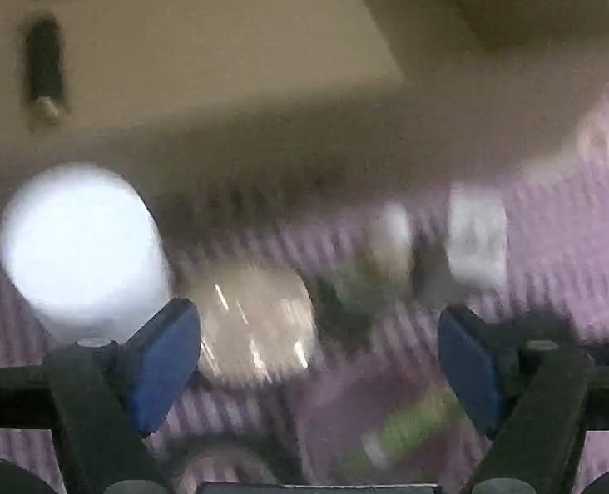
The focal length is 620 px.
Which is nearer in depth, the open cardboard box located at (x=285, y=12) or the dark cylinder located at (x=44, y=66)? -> dark cylinder
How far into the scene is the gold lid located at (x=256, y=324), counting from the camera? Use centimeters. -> 24.5
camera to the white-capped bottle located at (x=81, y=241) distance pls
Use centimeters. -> 18.6
